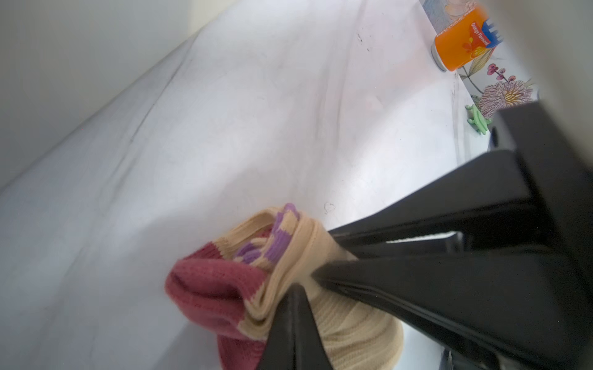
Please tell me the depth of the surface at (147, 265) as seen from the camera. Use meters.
0.099 meters
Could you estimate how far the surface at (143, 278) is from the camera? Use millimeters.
98 millimeters
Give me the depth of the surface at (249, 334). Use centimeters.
7.6 centimeters
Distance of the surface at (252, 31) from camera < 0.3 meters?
Yes
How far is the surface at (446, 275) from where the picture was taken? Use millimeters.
59 millimeters
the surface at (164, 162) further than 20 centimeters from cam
No
